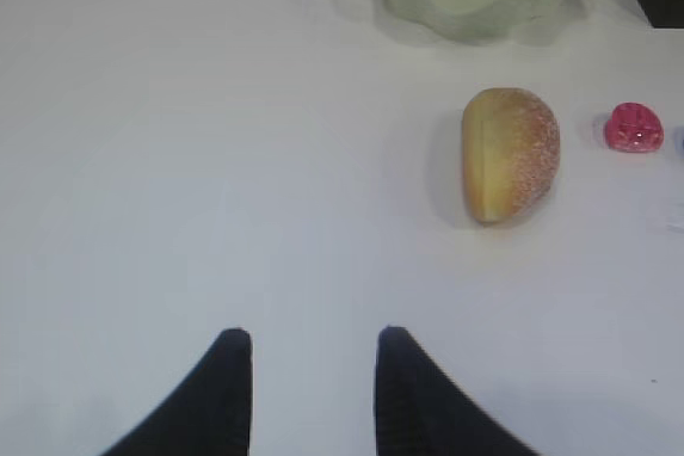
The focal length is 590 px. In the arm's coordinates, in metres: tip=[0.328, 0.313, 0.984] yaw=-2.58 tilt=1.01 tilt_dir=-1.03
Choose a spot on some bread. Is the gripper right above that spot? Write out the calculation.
Bread: at (510, 127)
Spot straight below the gripper: below the image
Offset right in the image ≈ 0.137 m
Offset up in the image ≈ 0.231 m
Image right, in the arm's axes = (cos(yaw), sin(yaw)) = (cos(-2.58), sin(-2.58)) = (-0.846, -0.533)
Image up, in the arm's axes = (-sin(yaw), cos(yaw)) = (0.533, -0.846)
Move = offset right × image right + offset up × image up = 0.137 × (-0.846, -0.533) + 0.231 × (0.533, -0.846) = (0.007, -0.268) m
New position = tip + move = (0.328, 0.313) + (0.007, -0.268) = (0.335, 0.045) m
Length of the move = √(0.007² + (-0.268)²) = 0.268 m
Lined up (within 0.02 m)? 0.268 ≥ 0.02, so no
